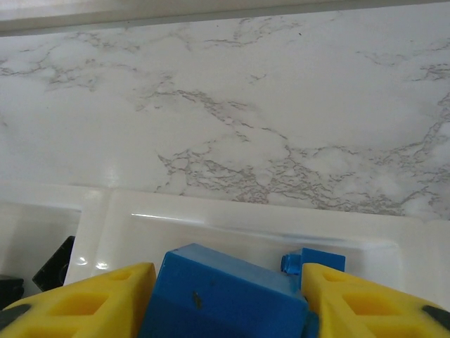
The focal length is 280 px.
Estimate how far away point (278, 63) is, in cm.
22.0
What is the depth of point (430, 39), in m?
0.214
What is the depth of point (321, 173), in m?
0.188
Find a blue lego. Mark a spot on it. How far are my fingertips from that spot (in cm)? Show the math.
Where the fingertips would meet: at (226, 278), depth ≈ 9.3 cm
Blue lego: at (209, 293), depth ≈ 7.4 cm
Ahead = object depth - fingertip depth = 7.4 - 9.3 = -1.9 cm
Right of the fingertips ≈ -0.5 cm
Down from the fingertips ≈ -0.3 cm
Straight-line distance = √(ahead² + right² + down²) = √((-1.9)² + (-0.5)² + (-0.3)²) = 2.0 cm
